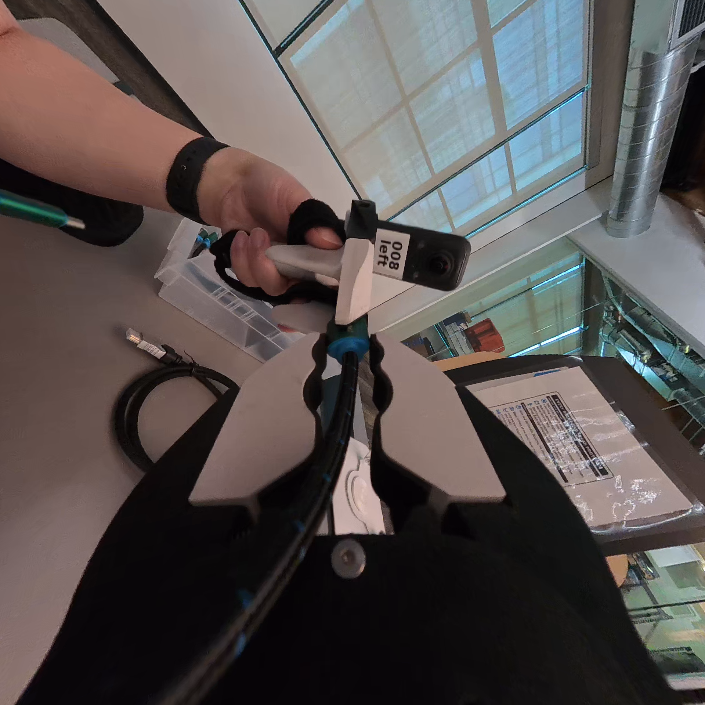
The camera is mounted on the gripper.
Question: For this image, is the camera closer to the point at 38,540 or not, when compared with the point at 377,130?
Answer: Yes

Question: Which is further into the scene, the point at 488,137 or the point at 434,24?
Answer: The point at 488,137

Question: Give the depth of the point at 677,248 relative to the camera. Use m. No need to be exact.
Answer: ~2.5 m

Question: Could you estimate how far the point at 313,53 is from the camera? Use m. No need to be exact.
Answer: ~2.1 m

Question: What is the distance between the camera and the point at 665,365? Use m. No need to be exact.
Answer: ~3.4 m

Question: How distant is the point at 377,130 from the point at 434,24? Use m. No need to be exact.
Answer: ~0.7 m

